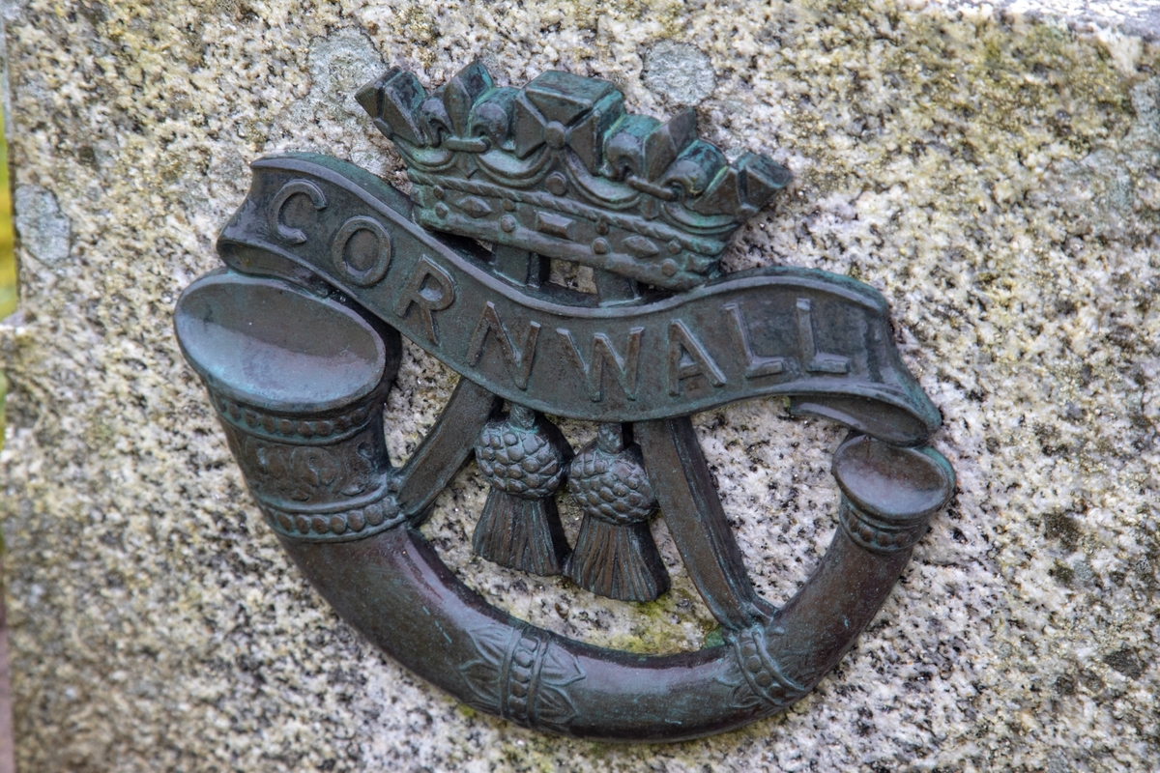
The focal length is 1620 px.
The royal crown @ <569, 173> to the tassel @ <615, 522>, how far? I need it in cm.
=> 14.0 cm
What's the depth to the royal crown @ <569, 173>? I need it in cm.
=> 57.9 cm
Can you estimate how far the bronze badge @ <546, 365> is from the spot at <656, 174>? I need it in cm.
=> 9.0 cm
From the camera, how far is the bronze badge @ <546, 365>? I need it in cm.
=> 61.2 cm
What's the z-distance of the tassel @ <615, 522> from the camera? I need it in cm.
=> 63.1 cm
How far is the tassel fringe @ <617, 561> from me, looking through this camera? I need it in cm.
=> 64.1 cm
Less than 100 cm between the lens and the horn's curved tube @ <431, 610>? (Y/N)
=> Y
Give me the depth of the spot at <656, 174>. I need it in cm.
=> 56.5 cm
